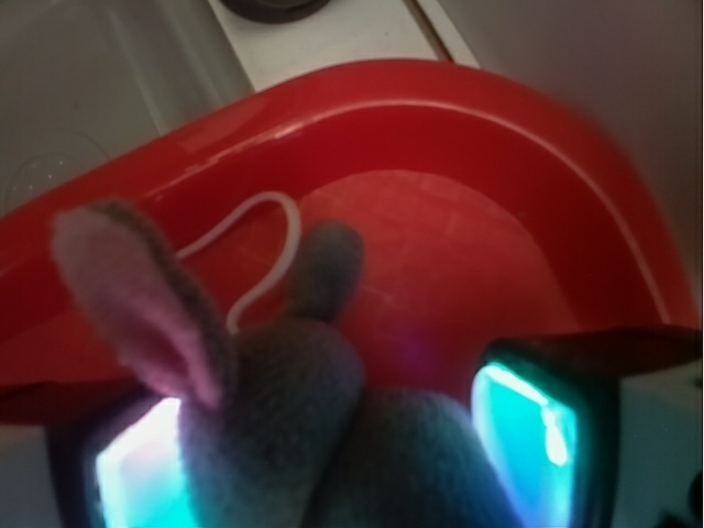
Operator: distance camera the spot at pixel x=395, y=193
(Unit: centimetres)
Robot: 7.2 centimetres
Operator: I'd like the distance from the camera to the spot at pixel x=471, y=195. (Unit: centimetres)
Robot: 7.3 centimetres
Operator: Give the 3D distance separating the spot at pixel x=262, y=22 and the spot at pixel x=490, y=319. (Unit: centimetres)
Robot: 8.1 centimetres
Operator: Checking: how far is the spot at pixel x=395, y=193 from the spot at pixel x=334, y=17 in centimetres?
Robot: 4.4 centimetres
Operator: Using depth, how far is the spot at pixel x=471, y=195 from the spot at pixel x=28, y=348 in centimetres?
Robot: 9.5 centimetres
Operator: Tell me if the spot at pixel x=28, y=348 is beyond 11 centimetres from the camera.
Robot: no
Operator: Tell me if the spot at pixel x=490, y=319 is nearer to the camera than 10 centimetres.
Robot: yes
